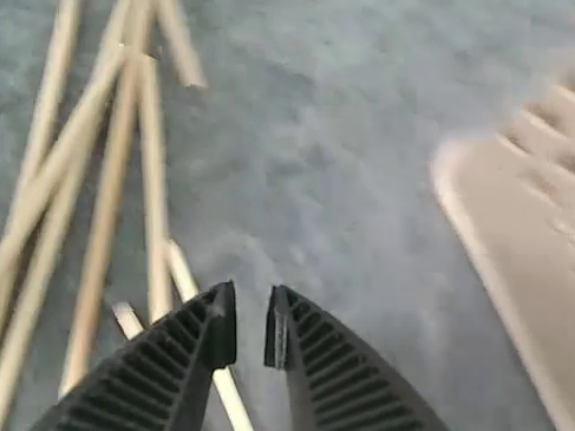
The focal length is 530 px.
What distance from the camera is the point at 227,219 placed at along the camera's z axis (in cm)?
20.5

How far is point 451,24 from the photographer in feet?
0.861

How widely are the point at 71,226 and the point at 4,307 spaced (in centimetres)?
3.6

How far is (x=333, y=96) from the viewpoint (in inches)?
9.24

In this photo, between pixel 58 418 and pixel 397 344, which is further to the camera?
pixel 397 344

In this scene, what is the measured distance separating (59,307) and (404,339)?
126 millimetres

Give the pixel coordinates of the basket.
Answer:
(562,228)

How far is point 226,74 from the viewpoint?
230mm

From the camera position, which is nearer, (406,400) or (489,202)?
(406,400)

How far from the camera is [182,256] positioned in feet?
0.649

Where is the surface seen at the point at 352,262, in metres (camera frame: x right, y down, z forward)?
(0.025, 0.018, 0.208)

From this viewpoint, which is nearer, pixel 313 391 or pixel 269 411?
pixel 313 391

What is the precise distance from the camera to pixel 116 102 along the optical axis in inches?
8.58

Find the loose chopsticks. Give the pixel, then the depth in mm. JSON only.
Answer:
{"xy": [113, 206], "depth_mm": 201}

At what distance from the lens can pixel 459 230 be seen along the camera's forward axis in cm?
21.6

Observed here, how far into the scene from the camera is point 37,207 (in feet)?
0.641

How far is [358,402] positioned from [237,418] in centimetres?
10.5

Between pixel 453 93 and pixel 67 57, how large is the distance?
0.561 ft

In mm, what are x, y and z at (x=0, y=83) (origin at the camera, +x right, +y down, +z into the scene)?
(-117, -54, 214)
